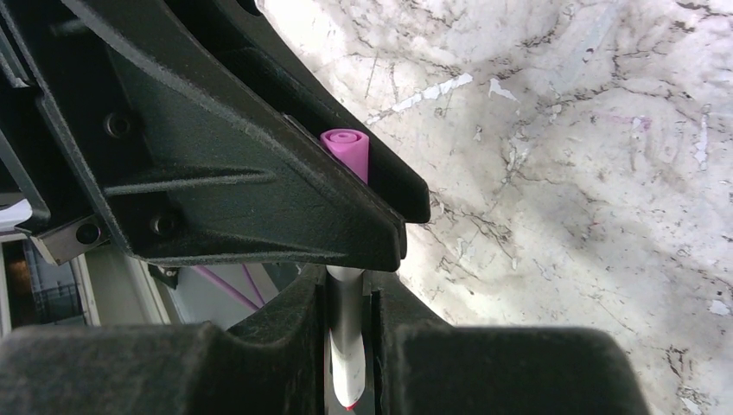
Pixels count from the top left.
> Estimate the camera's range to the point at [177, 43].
8 cm
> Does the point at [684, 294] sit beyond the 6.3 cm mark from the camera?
yes
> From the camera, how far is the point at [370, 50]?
26 cm
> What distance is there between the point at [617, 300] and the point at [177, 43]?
19 cm
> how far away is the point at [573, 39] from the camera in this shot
16 cm
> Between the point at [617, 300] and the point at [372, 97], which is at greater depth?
the point at [372, 97]
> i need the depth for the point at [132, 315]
211 cm
